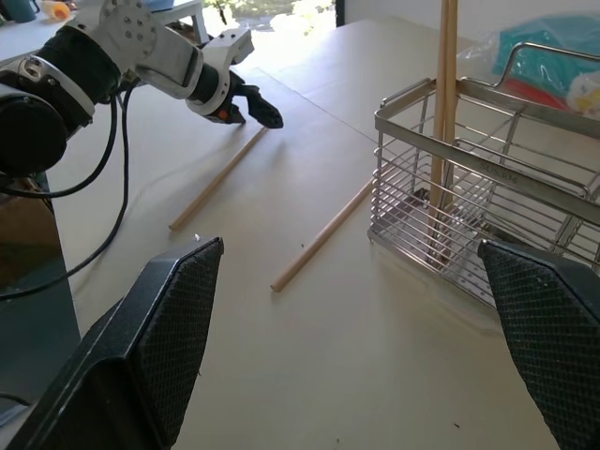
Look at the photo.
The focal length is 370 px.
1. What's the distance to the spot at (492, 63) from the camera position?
Around 52.7 cm
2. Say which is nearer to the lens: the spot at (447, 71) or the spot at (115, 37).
The spot at (447, 71)
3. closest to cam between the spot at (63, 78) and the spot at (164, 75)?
The spot at (63, 78)
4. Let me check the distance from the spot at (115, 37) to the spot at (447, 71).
Around 27.9 cm
